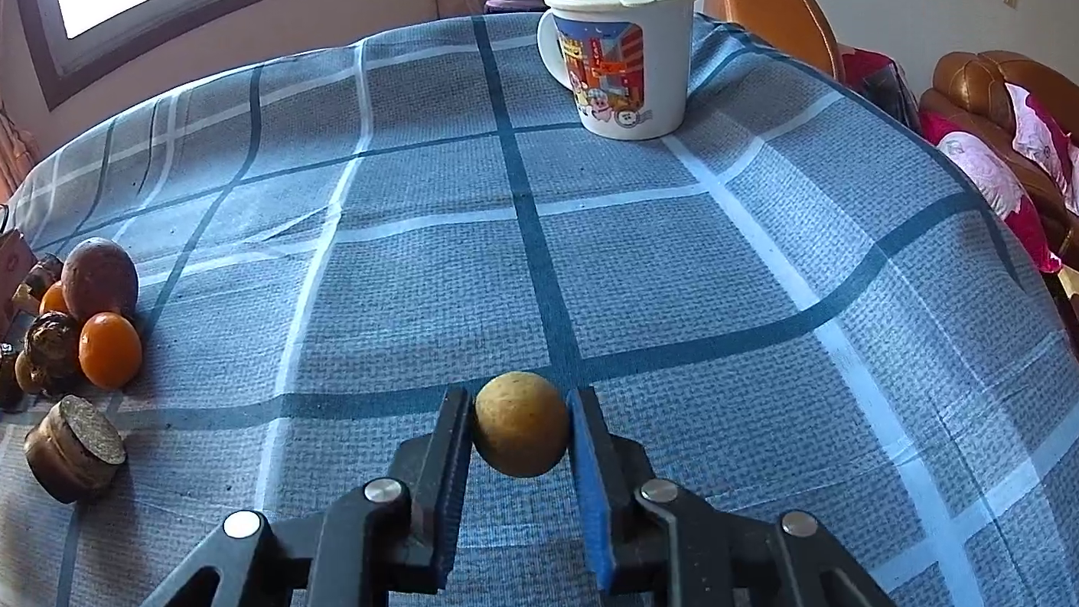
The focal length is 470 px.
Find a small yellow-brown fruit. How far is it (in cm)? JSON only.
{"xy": [519, 434], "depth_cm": 10.1}
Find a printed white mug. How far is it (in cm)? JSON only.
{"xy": [614, 37], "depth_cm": 24.0}
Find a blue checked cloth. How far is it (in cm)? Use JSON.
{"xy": [787, 299], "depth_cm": 17.2}
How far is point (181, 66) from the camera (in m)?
1.043
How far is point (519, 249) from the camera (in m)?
0.213
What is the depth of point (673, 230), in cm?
21.6
